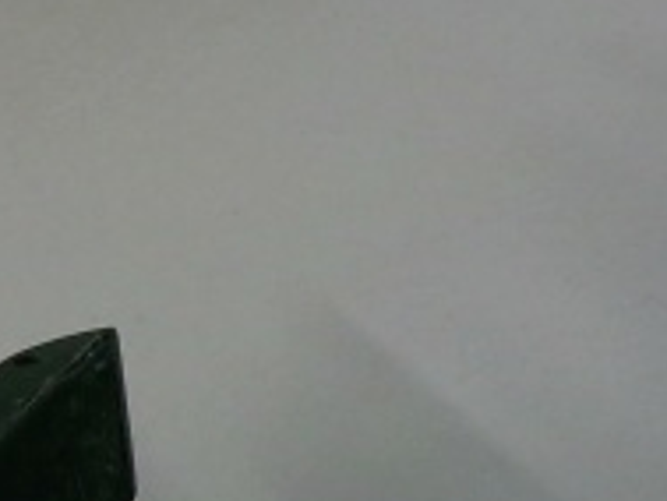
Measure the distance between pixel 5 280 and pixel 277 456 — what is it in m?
0.069

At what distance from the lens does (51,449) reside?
0.252 feet

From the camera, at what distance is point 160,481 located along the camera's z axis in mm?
127

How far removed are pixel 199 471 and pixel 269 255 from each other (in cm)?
4.1

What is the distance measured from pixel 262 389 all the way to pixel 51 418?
0.186 feet

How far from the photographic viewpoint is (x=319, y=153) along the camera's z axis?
0.512 ft

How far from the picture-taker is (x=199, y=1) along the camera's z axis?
19.0cm

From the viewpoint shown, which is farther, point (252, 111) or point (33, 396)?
point (252, 111)

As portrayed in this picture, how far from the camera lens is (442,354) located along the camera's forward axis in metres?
0.127

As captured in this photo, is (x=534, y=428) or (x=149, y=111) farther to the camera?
(x=149, y=111)

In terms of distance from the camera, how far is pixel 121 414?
9.2cm

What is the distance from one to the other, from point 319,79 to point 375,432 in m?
0.080

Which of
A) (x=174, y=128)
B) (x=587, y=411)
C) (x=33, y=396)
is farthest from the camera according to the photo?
(x=174, y=128)

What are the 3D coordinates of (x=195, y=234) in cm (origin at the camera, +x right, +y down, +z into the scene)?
(-2.6, -0.3, 15.2)

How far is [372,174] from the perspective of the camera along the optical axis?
0.150m

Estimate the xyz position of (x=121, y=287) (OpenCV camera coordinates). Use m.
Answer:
(-0.039, 0.007, 0.150)

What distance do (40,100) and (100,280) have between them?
55 millimetres

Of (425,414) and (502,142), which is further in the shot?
(502,142)

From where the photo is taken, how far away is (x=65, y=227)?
161mm

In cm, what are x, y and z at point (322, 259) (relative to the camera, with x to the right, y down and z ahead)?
(-0.2, 0.2, 14.2)

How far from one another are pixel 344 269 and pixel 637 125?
2.43 inches

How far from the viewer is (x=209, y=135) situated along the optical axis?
16.5 centimetres

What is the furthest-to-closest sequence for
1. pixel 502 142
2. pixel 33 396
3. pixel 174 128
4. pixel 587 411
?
1. pixel 174 128
2. pixel 502 142
3. pixel 587 411
4. pixel 33 396
